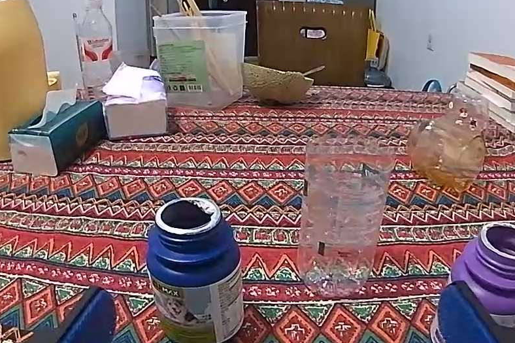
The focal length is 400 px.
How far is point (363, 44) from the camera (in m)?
1.197
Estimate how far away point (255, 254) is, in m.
0.372
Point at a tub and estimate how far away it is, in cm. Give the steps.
Location: (200, 57)
Edge pixels: (158, 57), (243, 60)
Span in the image = sqrt((243 - 158)^2 + (60 - 57)^2) = 85 px
Physical span: about 16.2 cm
Distance = focal length * physical span / span in the image = 400 * 16.2 / 85 = 76.2 cm
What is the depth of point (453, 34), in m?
1.830
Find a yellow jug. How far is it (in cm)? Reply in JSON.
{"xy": [1, 57], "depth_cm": 47.1}
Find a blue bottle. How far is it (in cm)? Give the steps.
Location: (193, 275)
Edge pixels: (149, 276), (241, 270)
Span in the image = sqrt((241 - 149)^2 + (276 - 270)^2) = 92 px
Physical span: about 5.8 cm
Distance = focal length * physical span / span in the image = 400 * 5.8 / 92 = 25.2 cm
